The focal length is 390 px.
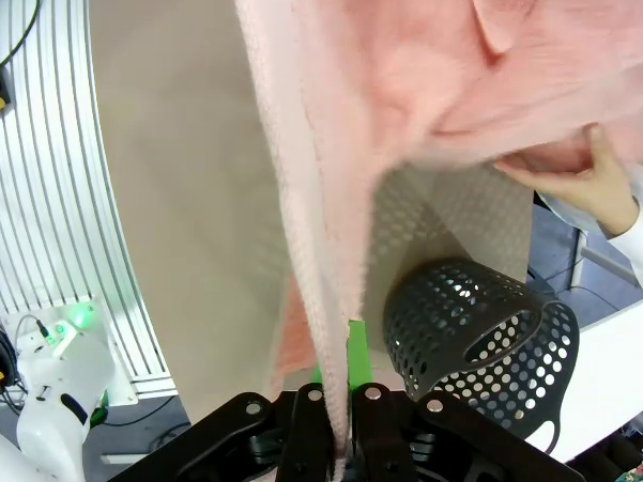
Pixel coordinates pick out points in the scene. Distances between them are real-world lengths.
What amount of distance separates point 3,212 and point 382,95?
646mm

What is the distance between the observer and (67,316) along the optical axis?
590mm

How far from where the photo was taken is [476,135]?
0.402 m

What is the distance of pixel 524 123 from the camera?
37.5 cm

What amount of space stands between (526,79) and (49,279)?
78.5cm

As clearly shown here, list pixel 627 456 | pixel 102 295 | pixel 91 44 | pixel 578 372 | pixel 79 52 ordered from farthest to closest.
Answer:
pixel 627 456 > pixel 578 372 > pixel 102 295 > pixel 79 52 > pixel 91 44

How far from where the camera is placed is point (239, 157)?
44.6 centimetres

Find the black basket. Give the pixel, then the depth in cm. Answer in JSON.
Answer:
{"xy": [484, 326], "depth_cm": 34.5}

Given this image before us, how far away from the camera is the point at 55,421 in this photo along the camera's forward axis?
0.414 metres

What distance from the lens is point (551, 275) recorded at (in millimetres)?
1755

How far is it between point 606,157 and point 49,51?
0.792 meters

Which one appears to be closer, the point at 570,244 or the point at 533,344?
the point at 533,344

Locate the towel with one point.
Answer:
[324,145]

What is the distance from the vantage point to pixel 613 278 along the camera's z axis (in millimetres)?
1701

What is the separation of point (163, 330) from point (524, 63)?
572 millimetres

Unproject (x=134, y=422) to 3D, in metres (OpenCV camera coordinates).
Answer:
(-0.943, 0.908, 1.631)

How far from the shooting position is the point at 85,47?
470 mm

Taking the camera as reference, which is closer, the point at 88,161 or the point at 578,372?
the point at 88,161

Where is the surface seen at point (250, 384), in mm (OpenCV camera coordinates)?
(-108, 219, 556)
